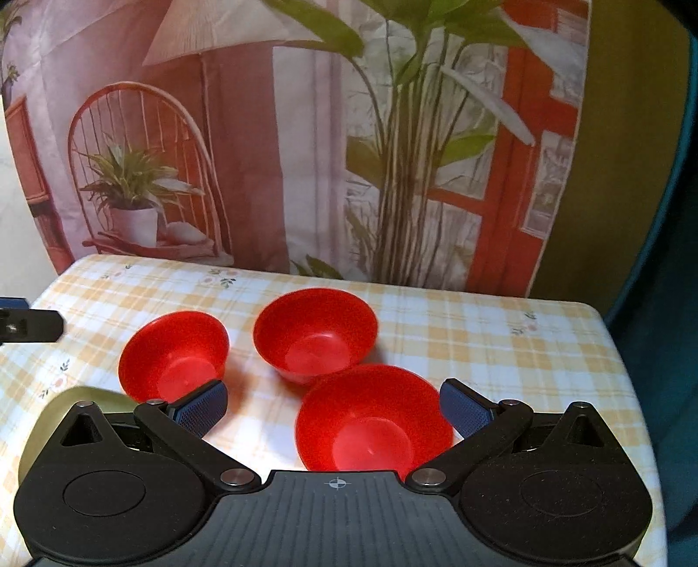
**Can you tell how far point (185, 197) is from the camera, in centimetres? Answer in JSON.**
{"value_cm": 49.1}

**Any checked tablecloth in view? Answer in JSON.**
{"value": true}

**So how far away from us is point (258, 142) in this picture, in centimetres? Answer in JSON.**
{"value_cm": 40.8}

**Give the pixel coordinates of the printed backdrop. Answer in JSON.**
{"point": [262, 175]}

